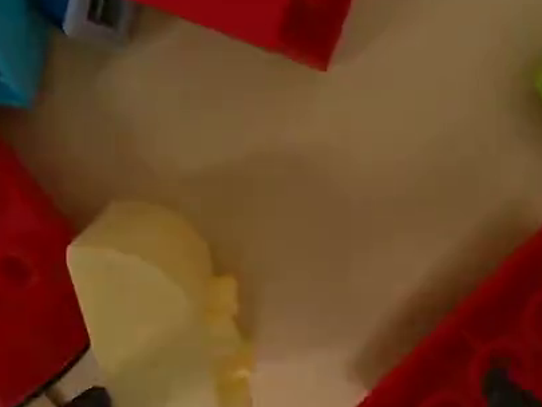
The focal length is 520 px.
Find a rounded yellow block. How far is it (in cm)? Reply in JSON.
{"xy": [149, 332], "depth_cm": 9.3}
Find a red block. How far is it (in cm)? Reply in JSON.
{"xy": [534, 359], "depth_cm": 10.6}
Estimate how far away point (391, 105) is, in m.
0.114
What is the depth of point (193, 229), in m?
0.118
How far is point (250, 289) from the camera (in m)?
0.124
